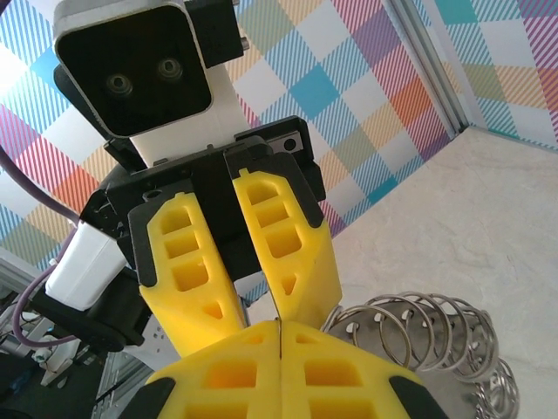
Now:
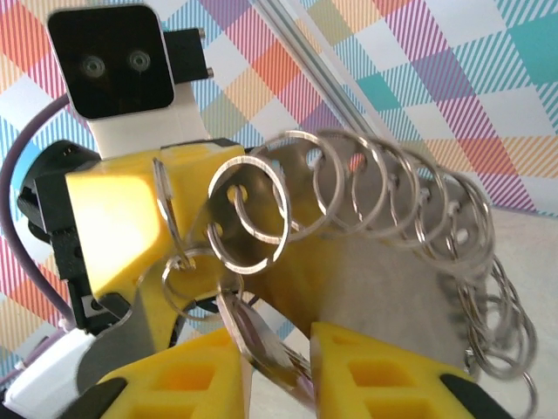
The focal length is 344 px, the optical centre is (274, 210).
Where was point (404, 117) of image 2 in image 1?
[477, 35]
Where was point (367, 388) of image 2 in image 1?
on the gripper
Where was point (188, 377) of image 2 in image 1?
on the gripper
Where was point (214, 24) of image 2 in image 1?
out of view
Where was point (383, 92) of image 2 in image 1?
[458, 0]
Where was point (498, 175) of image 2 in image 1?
out of view
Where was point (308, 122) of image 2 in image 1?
[361, 32]
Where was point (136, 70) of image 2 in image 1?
moved
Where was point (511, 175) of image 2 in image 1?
out of view
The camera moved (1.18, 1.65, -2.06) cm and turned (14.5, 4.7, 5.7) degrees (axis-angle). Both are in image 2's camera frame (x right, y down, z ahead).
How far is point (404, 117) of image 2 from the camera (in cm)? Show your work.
Same point in image 1: (477, 35)
Lens distortion: small
With the camera's turn undone = (477, 35) rotated by (-14.5, -4.7, -5.7) degrees = (413, 123)
Parallax in x = 413 - 404 = 9 px, too small to triangulate
Estimated depth ~ 71.8 cm
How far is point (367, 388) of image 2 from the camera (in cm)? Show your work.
Same point in image 1: it moves with the camera, so can't triangulate
Estimated depth ~ 6.0 cm
